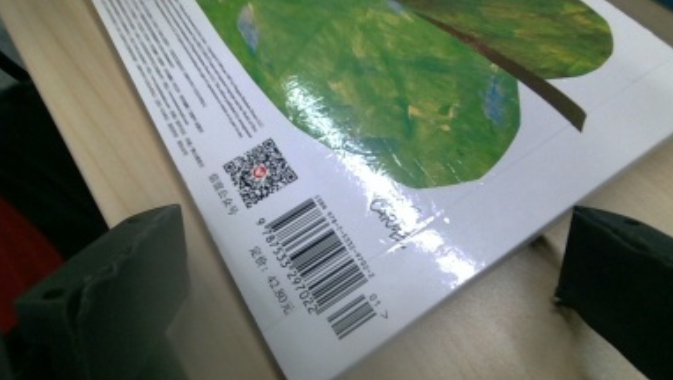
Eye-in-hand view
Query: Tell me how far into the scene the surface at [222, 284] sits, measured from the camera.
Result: Somewhere near 10.4 cm.
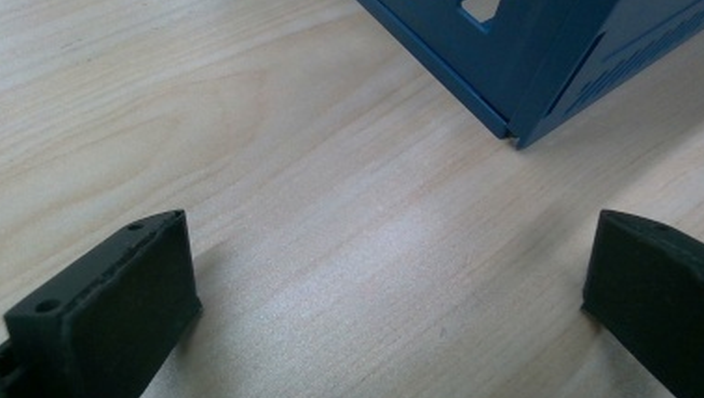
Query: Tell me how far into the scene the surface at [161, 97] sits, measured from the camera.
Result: Somewhere near 12.3 cm.
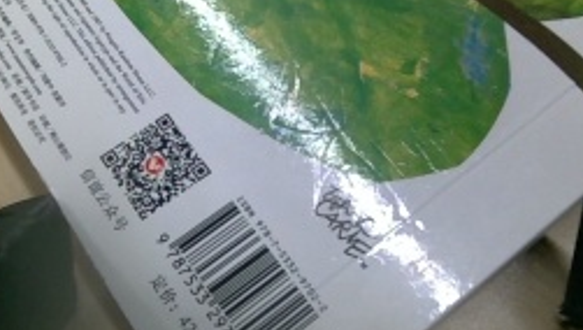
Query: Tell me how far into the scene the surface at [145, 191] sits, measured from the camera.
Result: Somewhere near 9.1 cm.
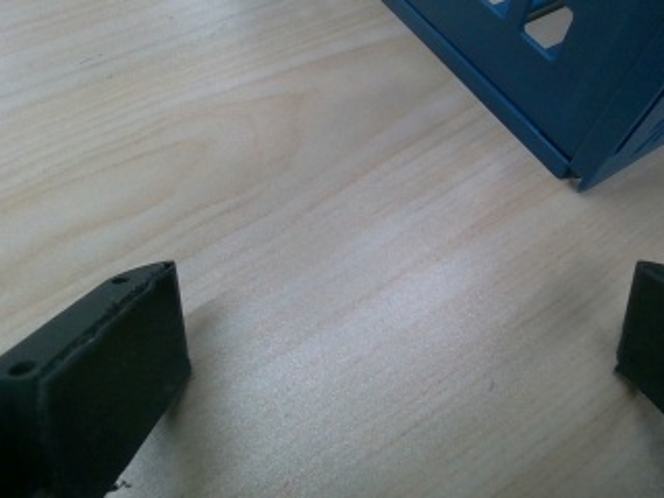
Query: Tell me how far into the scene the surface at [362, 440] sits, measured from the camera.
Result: Somewhere near 8.8 cm.
